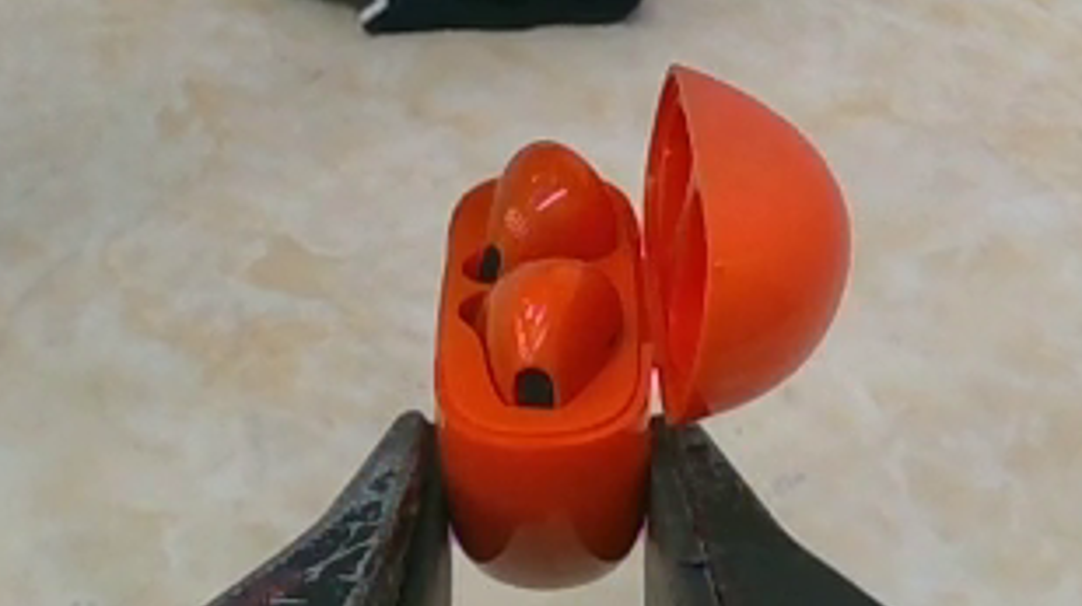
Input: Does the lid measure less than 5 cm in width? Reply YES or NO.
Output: YES.
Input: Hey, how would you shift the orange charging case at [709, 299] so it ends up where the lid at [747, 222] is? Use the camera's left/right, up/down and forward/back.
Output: Right: 0.4 cm / up: 0.7 cm / forward: 0.5 cm.
